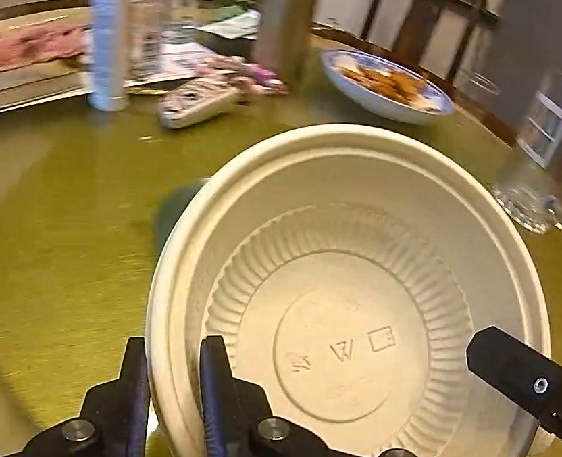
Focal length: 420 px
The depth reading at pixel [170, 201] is 273mm.
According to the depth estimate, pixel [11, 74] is 325mm from the camera.
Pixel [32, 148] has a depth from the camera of 301mm.
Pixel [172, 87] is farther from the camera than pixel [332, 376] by 239mm.
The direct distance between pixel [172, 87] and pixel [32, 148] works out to 155mm.
